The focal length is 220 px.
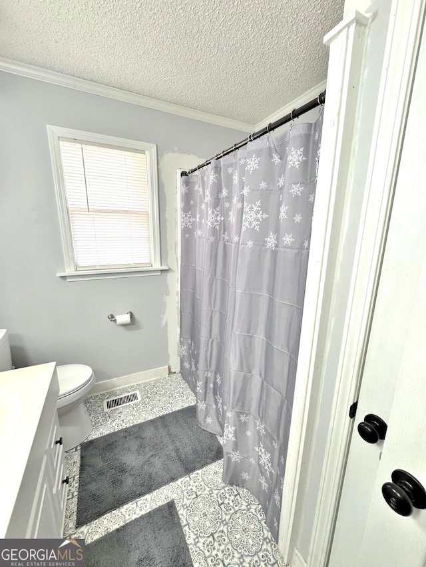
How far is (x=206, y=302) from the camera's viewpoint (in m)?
1.59

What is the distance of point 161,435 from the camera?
1641 mm

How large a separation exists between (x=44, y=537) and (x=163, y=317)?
1.54 metres

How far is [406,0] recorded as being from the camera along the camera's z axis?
0.51m

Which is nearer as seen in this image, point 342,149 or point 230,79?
point 342,149

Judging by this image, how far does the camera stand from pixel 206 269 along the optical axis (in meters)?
1.57

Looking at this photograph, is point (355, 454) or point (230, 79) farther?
point (230, 79)

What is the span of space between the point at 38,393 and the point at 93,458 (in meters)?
0.84

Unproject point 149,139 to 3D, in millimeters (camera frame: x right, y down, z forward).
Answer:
(-517, -1174, 1828)

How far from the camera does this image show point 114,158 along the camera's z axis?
1770 mm

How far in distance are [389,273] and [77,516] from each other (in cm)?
176

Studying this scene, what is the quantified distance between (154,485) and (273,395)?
36.7 inches

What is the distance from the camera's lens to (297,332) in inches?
36.4

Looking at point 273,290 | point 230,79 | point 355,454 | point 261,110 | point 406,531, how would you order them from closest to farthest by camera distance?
point 406,531 < point 355,454 < point 273,290 < point 230,79 < point 261,110

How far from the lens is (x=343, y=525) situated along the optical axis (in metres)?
0.69

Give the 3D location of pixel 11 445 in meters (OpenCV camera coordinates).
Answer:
(-0.63, 0.51, 0.70)

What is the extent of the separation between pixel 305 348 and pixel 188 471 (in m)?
1.20

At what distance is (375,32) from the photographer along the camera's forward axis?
594 mm

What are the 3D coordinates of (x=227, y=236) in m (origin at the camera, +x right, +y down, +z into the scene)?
(0.09, -0.29, 1.39)

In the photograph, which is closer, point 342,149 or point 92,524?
point 342,149

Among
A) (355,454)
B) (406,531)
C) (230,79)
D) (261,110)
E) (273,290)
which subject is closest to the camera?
(406,531)

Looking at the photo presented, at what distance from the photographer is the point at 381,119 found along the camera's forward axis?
0.58 meters

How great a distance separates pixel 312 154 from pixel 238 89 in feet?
3.85
